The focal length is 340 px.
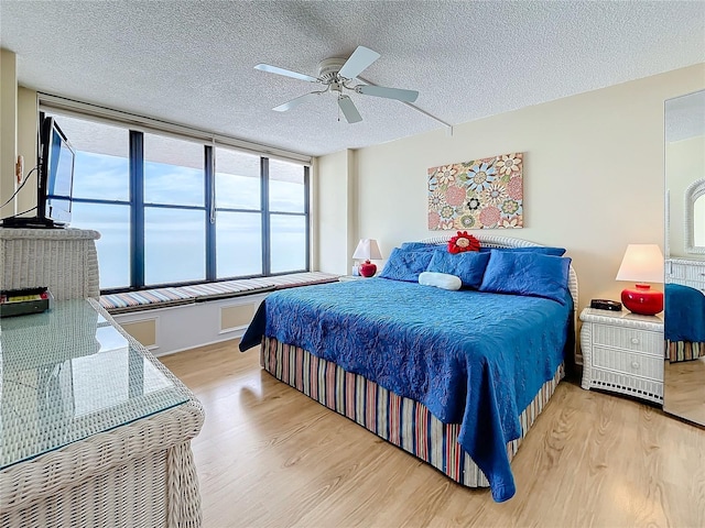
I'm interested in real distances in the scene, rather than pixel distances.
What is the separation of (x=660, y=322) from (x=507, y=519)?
1858mm

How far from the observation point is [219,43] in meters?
2.20

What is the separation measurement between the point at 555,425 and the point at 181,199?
168 inches

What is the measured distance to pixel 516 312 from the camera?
211 centimetres

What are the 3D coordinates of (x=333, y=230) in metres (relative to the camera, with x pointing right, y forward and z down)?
(-0.30, 5.24, -0.52)

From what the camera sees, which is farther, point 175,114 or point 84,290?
point 175,114

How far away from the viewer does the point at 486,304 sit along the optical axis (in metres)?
2.38

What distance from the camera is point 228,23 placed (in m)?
2.01

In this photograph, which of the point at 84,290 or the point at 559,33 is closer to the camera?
the point at 84,290

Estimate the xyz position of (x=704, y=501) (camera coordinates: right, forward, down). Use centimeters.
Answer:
(157, 150, 106)

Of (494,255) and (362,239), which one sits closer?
(494,255)

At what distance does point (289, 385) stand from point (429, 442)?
1331mm

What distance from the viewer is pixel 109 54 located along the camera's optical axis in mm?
2332

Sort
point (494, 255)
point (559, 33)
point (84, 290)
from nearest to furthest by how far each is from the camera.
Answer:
point (84, 290)
point (559, 33)
point (494, 255)

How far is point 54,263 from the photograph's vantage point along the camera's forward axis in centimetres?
161

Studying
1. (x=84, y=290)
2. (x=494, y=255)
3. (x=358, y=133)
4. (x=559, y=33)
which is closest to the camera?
(x=84, y=290)

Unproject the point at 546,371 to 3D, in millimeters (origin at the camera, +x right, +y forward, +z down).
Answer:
(1246, 2158, 689)

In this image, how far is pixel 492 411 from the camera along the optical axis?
1.47m

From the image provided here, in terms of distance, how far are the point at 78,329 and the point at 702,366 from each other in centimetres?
332

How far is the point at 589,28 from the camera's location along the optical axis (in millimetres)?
2035

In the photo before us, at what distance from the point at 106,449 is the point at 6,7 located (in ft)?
8.78

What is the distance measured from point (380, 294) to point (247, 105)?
2212 mm

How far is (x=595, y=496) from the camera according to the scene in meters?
1.53
